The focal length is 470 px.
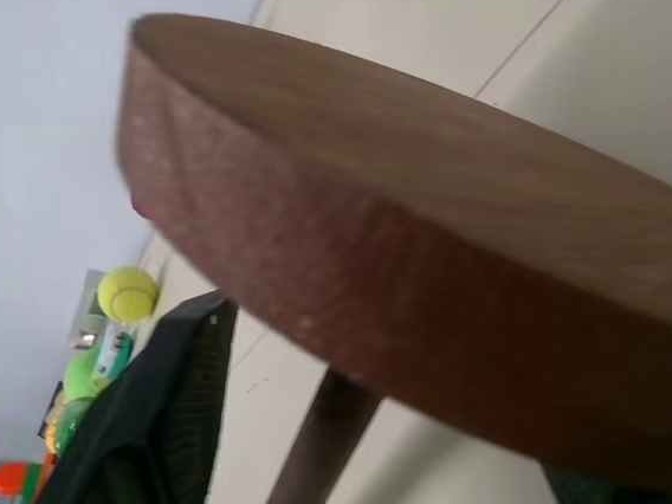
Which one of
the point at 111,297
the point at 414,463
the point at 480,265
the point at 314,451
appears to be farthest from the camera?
the point at 111,297

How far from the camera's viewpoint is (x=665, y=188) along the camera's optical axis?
96 millimetres

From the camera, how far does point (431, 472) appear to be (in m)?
0.128

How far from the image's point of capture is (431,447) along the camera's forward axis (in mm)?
130

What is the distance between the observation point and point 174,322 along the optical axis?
0.247ft

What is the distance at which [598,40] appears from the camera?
0.129m

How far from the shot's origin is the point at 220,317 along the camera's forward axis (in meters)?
0.082

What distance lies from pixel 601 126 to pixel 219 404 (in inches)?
4.38

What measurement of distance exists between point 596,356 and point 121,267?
556 mm

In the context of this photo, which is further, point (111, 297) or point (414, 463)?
point (111, 297)

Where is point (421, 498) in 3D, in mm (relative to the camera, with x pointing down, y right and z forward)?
(68, 24, 128)

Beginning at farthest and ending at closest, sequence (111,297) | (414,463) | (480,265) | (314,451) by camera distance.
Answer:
(111,297), (414,463), (314,451), (480,265)

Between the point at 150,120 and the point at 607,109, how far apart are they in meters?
0.112

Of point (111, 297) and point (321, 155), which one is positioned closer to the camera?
point (321, 155)

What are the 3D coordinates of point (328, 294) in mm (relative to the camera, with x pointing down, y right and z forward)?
(4, -1, 49)

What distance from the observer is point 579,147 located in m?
0.112

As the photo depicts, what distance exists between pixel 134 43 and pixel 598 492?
0.300 ft

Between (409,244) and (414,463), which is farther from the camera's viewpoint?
(414,463)

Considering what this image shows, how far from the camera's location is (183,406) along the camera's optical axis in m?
0.065

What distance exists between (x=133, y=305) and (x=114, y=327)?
90mm

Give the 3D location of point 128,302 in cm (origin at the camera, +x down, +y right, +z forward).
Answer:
(5.7, -23.7, 52.3)

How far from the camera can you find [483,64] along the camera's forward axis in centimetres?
17.0

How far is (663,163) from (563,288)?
0.079m
